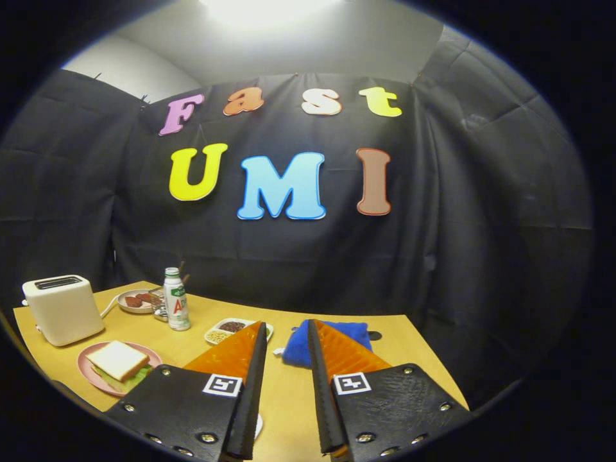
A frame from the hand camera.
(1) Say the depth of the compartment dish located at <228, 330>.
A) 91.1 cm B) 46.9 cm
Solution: B
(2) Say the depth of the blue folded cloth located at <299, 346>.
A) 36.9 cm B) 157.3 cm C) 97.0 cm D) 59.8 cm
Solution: A
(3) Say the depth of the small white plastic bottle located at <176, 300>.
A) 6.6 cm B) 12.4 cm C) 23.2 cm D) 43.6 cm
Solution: D
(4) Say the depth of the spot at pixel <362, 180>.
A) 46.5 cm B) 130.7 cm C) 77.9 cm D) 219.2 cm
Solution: C
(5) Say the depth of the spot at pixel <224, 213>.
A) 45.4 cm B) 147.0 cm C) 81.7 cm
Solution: C
